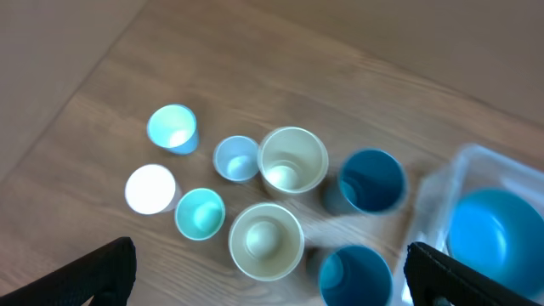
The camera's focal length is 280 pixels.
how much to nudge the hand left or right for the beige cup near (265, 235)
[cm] 1.5 left
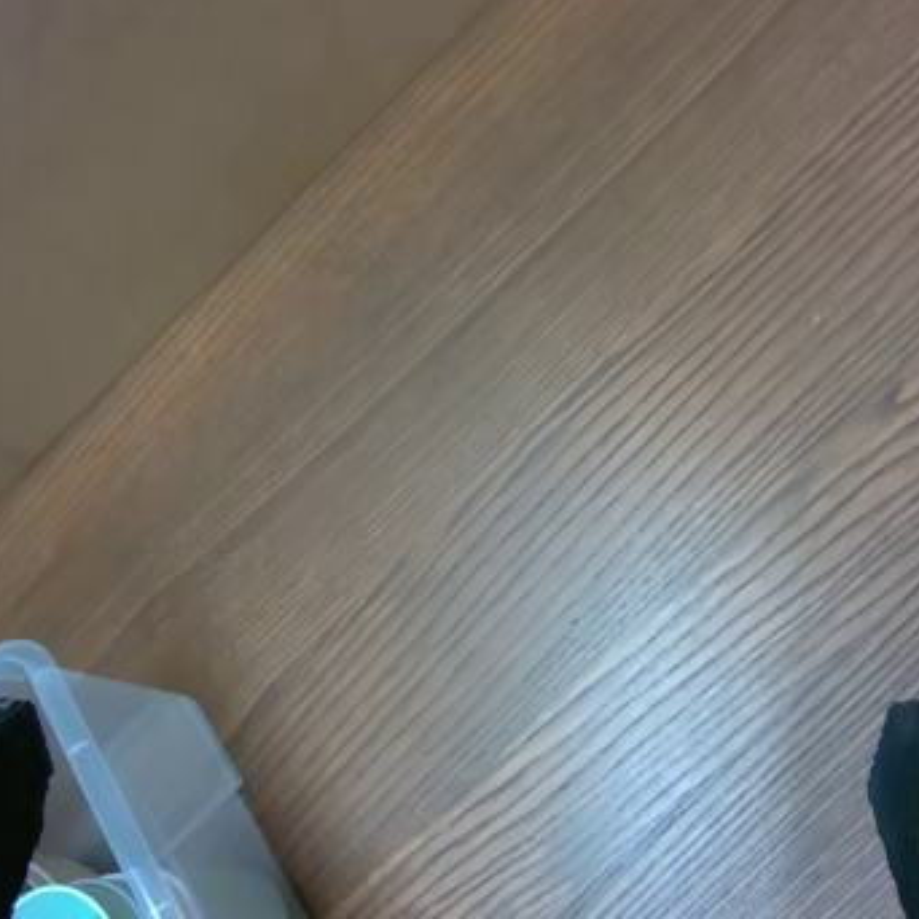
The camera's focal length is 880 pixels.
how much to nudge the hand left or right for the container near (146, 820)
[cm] 13.4 left
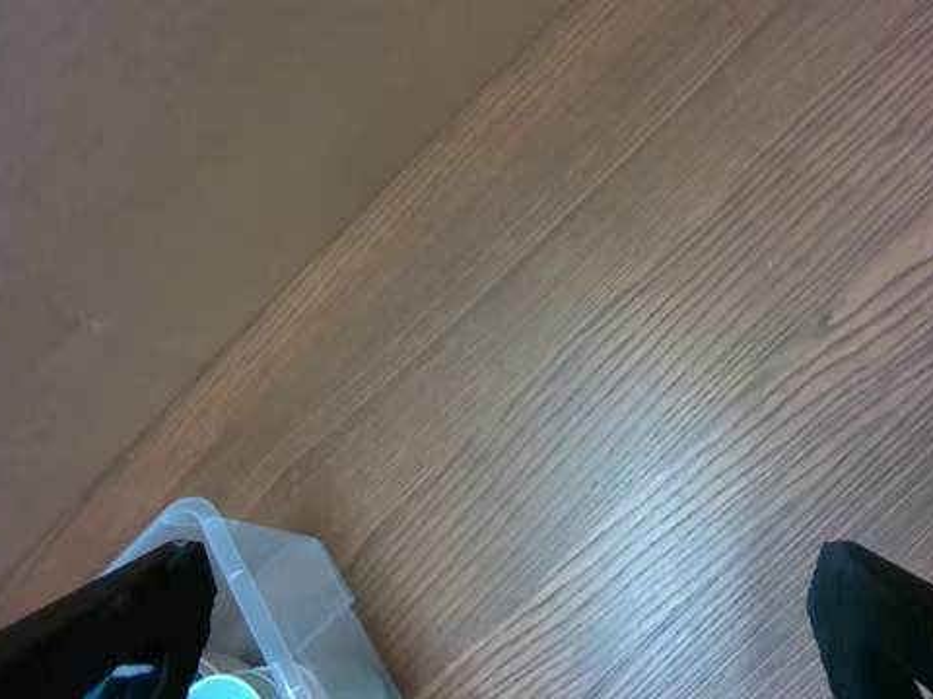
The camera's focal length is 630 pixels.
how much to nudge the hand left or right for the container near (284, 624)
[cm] 13.6 left
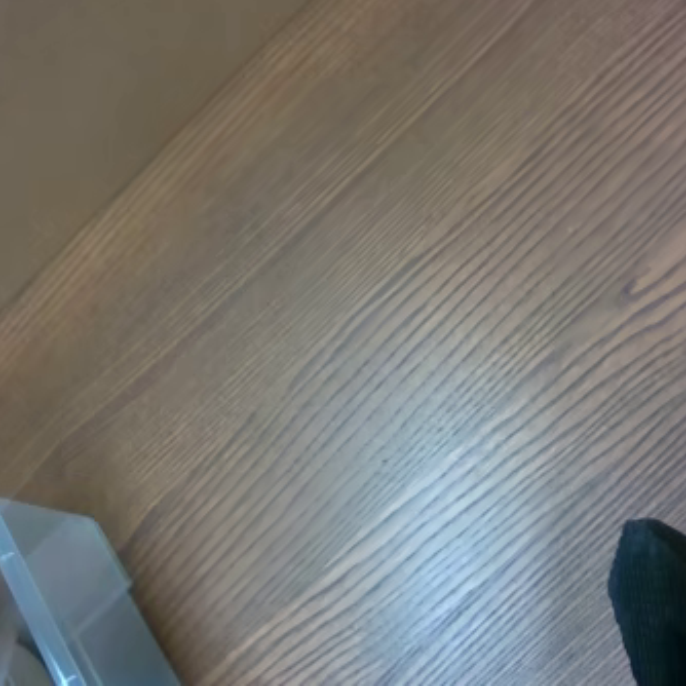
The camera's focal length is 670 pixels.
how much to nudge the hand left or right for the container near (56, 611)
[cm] 13.4 left
